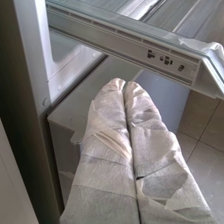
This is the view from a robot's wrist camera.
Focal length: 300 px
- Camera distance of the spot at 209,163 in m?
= 1.248
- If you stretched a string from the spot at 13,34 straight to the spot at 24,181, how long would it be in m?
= 0.287
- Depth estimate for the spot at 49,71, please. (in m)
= 0.350
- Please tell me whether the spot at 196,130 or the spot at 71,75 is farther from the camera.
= spot at 196,130
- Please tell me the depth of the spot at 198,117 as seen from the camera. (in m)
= 1.398
